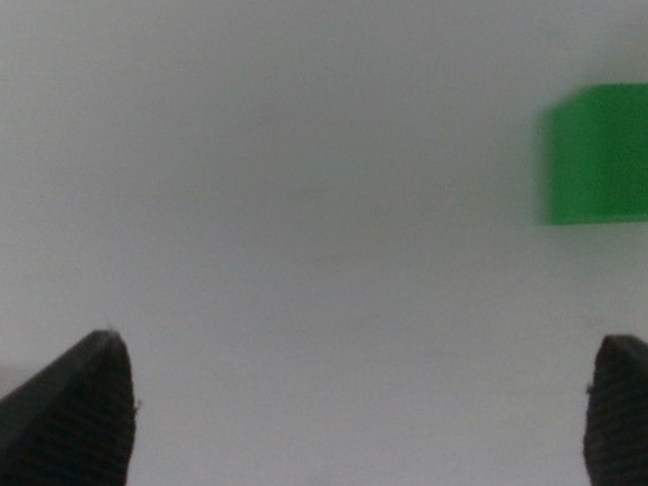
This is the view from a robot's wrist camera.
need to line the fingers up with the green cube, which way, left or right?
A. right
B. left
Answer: A
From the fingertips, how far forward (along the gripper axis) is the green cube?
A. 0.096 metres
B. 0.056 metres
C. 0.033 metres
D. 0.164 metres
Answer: D
